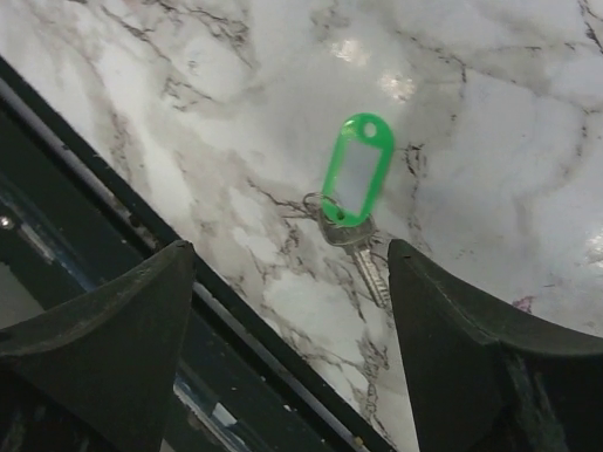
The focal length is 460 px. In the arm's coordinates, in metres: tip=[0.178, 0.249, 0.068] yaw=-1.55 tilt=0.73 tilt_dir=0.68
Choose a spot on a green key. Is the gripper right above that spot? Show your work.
Green key: at (358, 166)
Spot straight below the gripper: (353, 201)
Error right in the image ≈ 0.002 m
Error up in the image ≈ 0.015 m
Image right, in the arm's axes = (cos(yaw), sin(yaw)) = (cos(-1.55), sin(-1.55)) = (0.021, -1.000)
Image up, in the arm's axes = (-sin(yaw), cos(yaw)) = (1.000, 0.021)
Move = error right * image right + error up * image up = 0.002 * (0.021, -1.000) + 0.015 * (1.000, 0.021) = (0.015, -0.002) m
Target = tip + move = (0.178, 0.249) + (0.015, -0.002) = (0.193, 0.247) m
Length of the move = sqrt(0.015^2 + (-0.002)^2) = 0.015 m
Lined up (within 0.02 m)? 0.015 < 0.02, so yes
